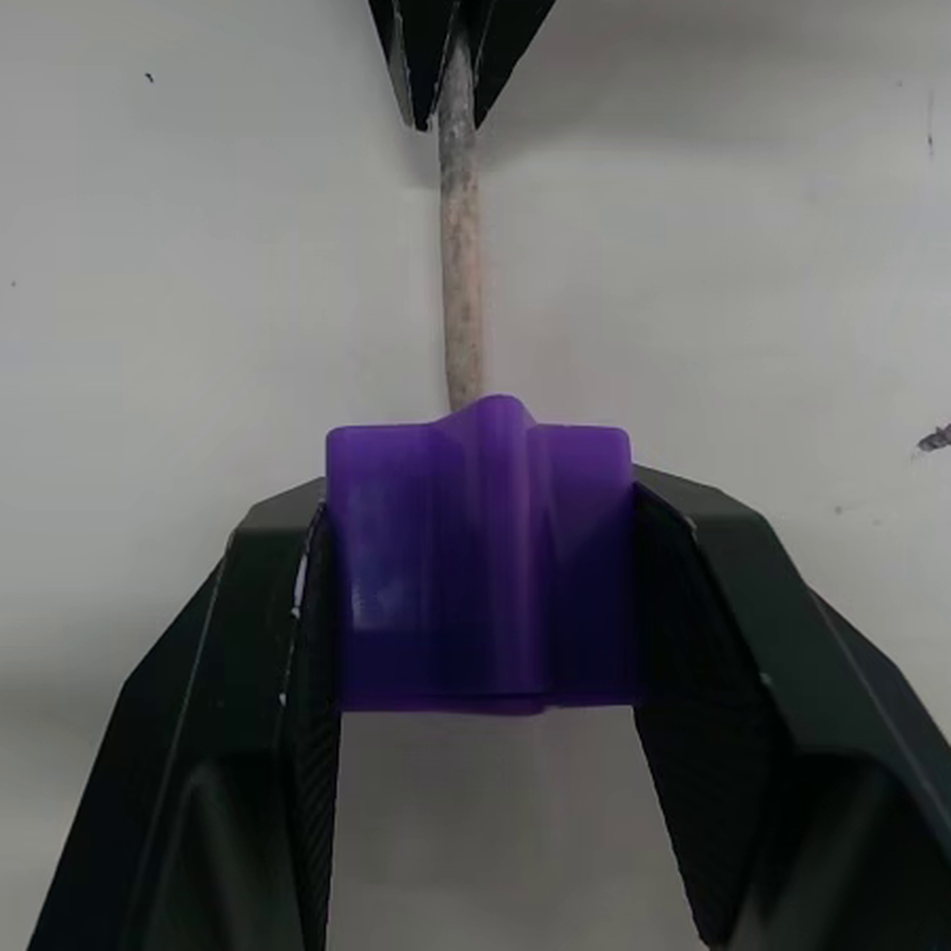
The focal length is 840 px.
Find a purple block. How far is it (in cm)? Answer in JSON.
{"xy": [481, 522], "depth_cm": 7.9}
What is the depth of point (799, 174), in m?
0.121
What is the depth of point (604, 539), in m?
0.082
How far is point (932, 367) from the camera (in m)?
0.114
